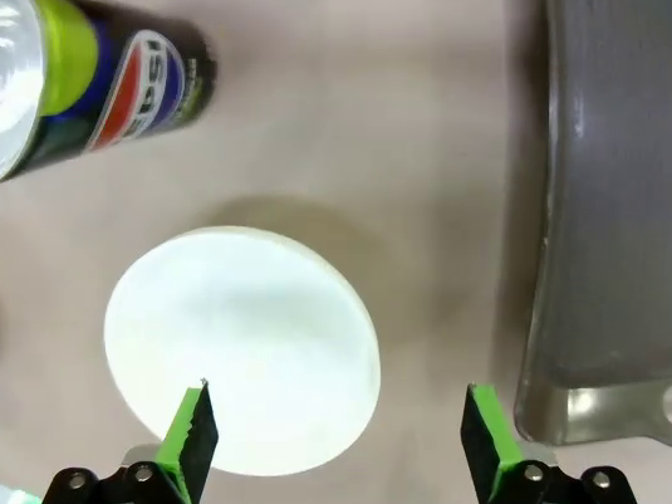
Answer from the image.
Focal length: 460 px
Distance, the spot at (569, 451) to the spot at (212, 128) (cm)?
26.5 centimetres
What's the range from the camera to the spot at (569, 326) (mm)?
202 millimetres
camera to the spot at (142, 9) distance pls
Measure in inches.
6.8 inches
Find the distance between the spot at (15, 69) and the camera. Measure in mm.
75 millimetres
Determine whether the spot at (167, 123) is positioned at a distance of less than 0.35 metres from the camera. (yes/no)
yes
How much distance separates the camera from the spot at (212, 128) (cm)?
18.9 centimetres
